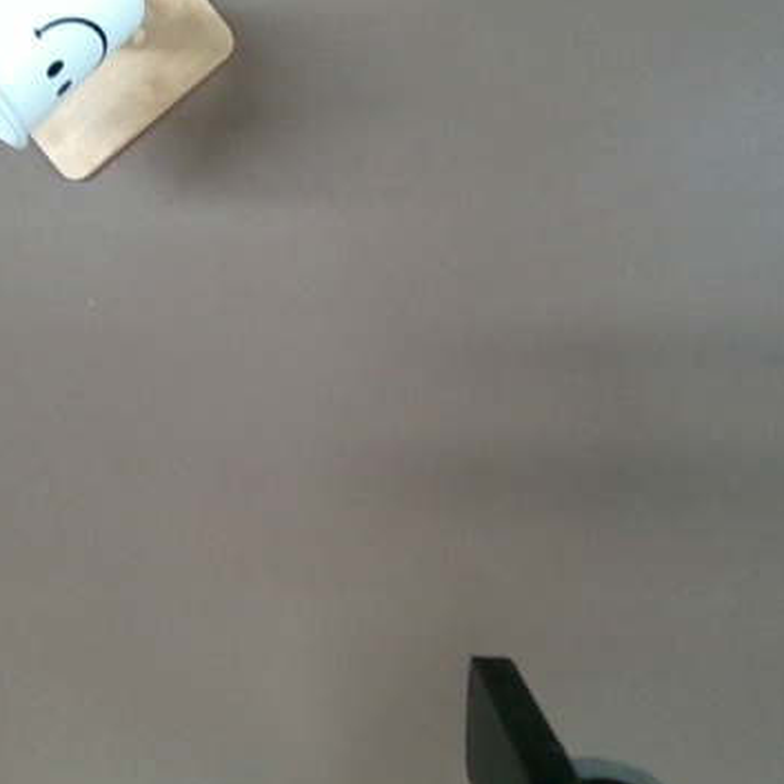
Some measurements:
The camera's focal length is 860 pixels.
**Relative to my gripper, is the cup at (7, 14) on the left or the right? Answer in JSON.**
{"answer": "left"}

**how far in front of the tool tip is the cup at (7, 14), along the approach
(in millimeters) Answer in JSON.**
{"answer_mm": 191}

